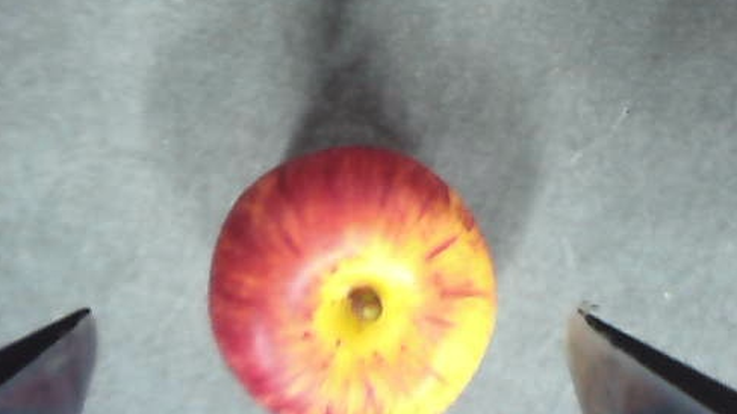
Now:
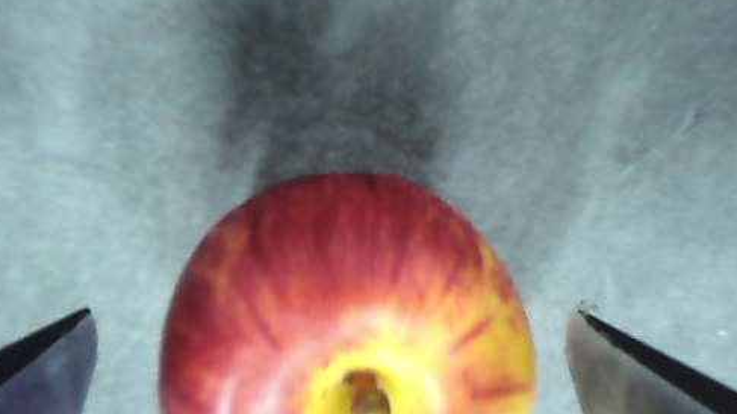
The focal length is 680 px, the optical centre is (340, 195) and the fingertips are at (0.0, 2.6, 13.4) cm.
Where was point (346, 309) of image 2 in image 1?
[347, 227]
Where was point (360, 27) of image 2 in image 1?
[361, 45]
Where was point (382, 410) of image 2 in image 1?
[375, 305]
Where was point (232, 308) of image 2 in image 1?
[265, 228]
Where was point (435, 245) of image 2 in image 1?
[413, 183]
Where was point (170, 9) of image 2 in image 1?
[216, 34]
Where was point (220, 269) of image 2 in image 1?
[256, 202]
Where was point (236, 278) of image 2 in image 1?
[268, 207]
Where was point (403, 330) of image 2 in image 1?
[389, 243]
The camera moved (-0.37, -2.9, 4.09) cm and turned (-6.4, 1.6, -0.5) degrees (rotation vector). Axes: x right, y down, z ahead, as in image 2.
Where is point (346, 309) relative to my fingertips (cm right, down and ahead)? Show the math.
Same point in image 1: (347, 227)
Lens distortion: small
Without the rotation = (347, 227) rotated by (6.4, -1.6, 0.5) degrees = (328, 151)
Disparity in y = 151 - 309 = -158 px
Pixels from centre = 151 - 195 = -44 px
Depth = (focal length · move down - pixels from centre · move ahead) / disparity = (680 · (-2.9) - (-44) · 4.09) / (-158) = (-1972 - (-179.96)) / (-158) = -1792.04 / (-158) = 11.3 cm
Right of the camera = (x - centre x) · depth / focal length = (346 - 340) · 11.3 / 680 = 0.1 cm
Down from the camera = (y - centre y) · depth / focal length = (309 - 195) · 11.3 / 680 = 1.9 cm
Offset = (right, down, depth) - fingertips = (0.1, 1.9, 11.3) - (0.0, 2.6, 13.4) = (0.1, -0.7, -2.1) cm
If I closed now, would that point be between the fingertips? maybe
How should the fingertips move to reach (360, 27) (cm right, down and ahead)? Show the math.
Same point in image 1: (361, 45)
Lens distortion: small
Without the rotation = (361, 45) rotated by (6.4, -1.6, 0.5) degrees = (344, -37)
Disparity in y = -37 - 27 = -64 px
Pixels from centre = -37 - 195 = -232 px
Depth = (focal length · move down - pixels from centre · move ahead) / disparity = (680 · (-2.9) - (-232) · 4.09) / (-64) = (-1972 - (-948.88)) / (-64) = -1023.12 / (-64) = 16.0 cm
Right of the camera = (x - centre x) · depth / focal length = (360 - 340) · 16.0 / 680 = 0.5 cm
Down from the camera = (y - centre y) · depth / focal length = (27 - 195) · 16.0 / 680 = -4.0 cm
Offset = (right, down, depth) - fingertips = (0.5, -4.0, 16.0) - (0.0, 2.6, 13.4) = (0.5, -6.6, 2.6) cm
If I closed now, would that point be between the fingertips? no
